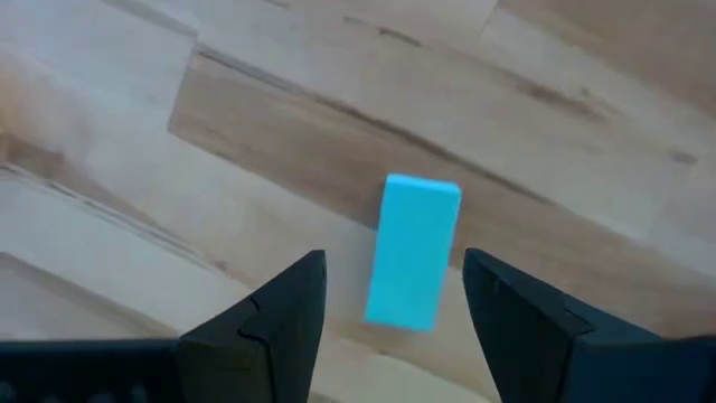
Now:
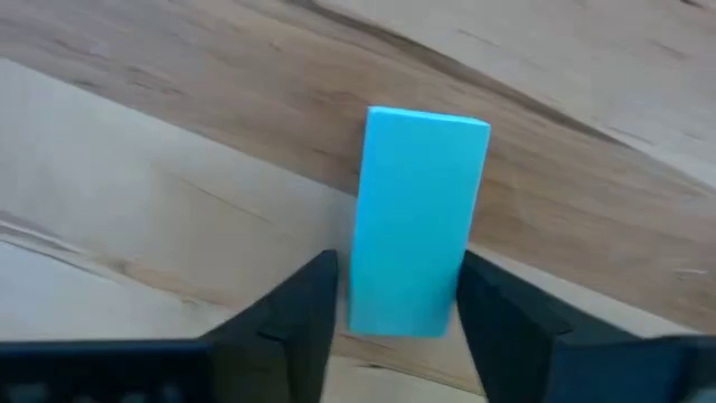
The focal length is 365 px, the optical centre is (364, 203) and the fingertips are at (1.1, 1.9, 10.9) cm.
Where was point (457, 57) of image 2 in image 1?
[444, 146]
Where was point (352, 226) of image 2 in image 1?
[373, 251]
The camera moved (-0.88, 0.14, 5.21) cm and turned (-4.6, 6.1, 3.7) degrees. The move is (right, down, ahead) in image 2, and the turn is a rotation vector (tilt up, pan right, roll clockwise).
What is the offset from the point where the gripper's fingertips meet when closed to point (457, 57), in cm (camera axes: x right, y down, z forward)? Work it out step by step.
Same point in image 1: (444, 146)
Lens distortion: small
Without the rotation = (444, 146) rotated by (4.6, -6.1, -3.7) degrees = (400, 113)
Disparity in x = 400 - 457 = -57 px
Pixels from centre = 400 - 364 = 36 px
Depth = (focal length · move right - pixels from centre · move ahead) / disparity = (365 · (-0.88) - 36 · 5.21) / (-57) = (-321.2 - 187.56) / (-57) = -508.76 / (-57) = 8.9 cm
Right of the camera = (x - centre x) · depth / focal length = (457 - 364) · 8.9 / 365 = 2.3 cm
Down from the camera = (y - centre y) · depth / focal length = (57 - 203) · 8.9 / 365 = -3.6 cm
From the fingertips = (right, down, depth) - fingertips = (2.3, -3.6, 8.9) - (1.1, 1.9, 10.9) = (1.2, -5.5, -2.0) cm
Would the fingertips close on that exact spot? no
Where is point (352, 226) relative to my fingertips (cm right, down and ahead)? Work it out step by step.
Same point in image 1: (373, 251)
Lens distortion: small
Without the rotation = (373, 251) rotated by (4.6, -6.1, -3.7) degrees = (336, 222)
Disparity in x = 336 - 352 = -16 px
Pixels from centre = 336 - 364 = -28 px
Depth = (focal length · move right - pixels from centre · move ahead) / disparity = (365 · (-0.88) - (-28) · 5.21) / (-16) = (-321.2 - (-145.88)) / (-16) = -175.32 / (-16) = 11.0 cm
Right of the camera = (x - centre x) · depth / focal length = (352 - 364) · 11.0 / 365 = -0.4 cm
Down from the camera = (y - centre y) · depth / focal length = (226 - 203) · 11.0 / 365 = 0.7 cm
From the fingertips = (right, down, depth) - fingertips = (-0.4, 0.7, 11.0) - (1.1, 1.9, 10.9) = (-1.5, -1.2, 0.1) cm
Would the fingertips close on that exact spot? maybe
